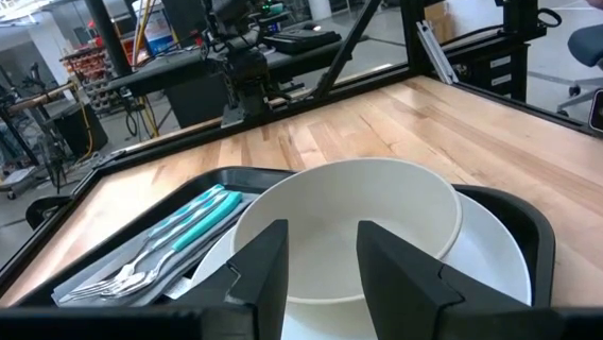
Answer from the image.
Query: How much distance separates the camera from pixel 62,118? Report lengths in centimetres. Number only.
Result: 338.2
Query: Please report the distance between the lens and pixel 479,106. Report lengths in centimetres. Number only.
Result: 52.5
Query: Guess how far pixel 285,217 is from the lens. Report lengths in centimetres. Number only.
Result: 32.4
Query: Check: pixel 426,184 nearer than 20 centimetres to camera? (yes/no)
Result: No.
Query: Is pixel 50,130 set back farther from the camera than pixel 339,209? (yes/no)
Result: Yes.
Query: How much distance separates the camera from pixel 589,129? Report lengths in centimetres. Number only.
Result: 38.7
